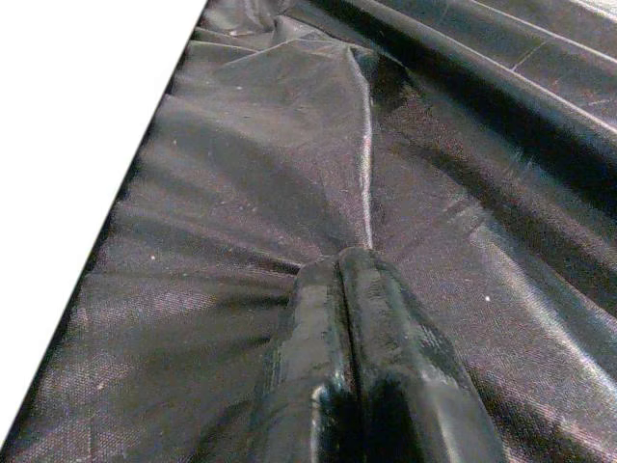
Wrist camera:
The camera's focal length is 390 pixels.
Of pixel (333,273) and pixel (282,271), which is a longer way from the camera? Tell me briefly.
Pixel (282,271), it's more distant.

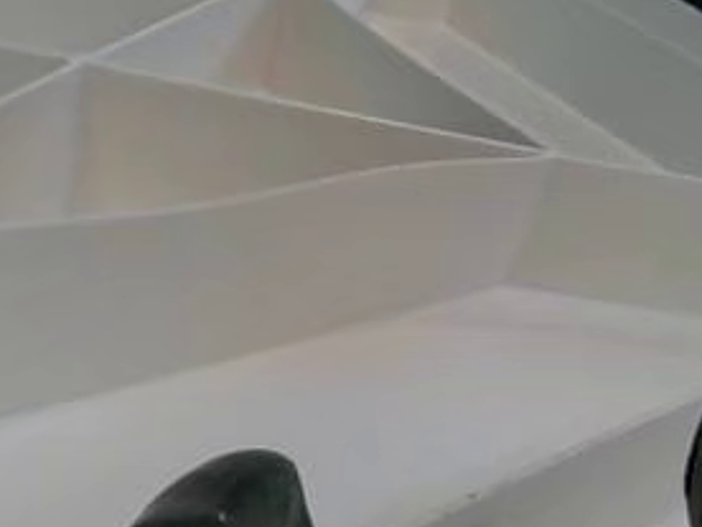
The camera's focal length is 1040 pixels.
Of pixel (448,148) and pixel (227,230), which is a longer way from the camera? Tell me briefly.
Pixel (448,148), it's more distant.

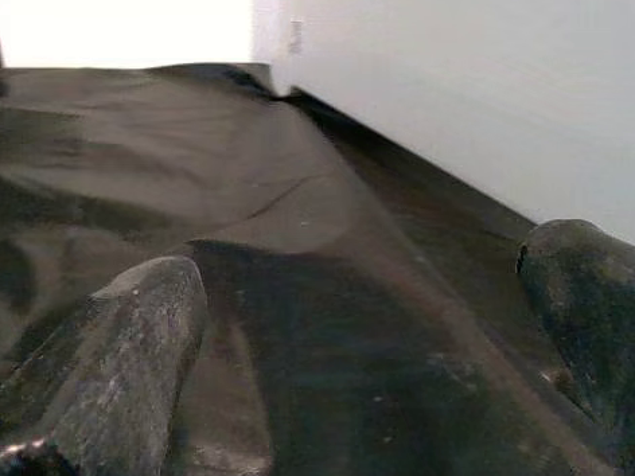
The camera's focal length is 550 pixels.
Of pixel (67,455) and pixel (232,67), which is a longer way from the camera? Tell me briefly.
Pixel (232,67), it's more distant.

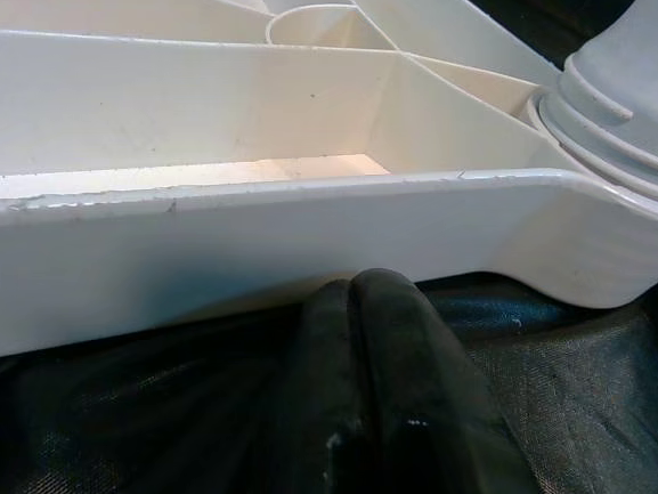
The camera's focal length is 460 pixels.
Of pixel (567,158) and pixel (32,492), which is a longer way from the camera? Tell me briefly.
Pixel (567,158), it's more distant.

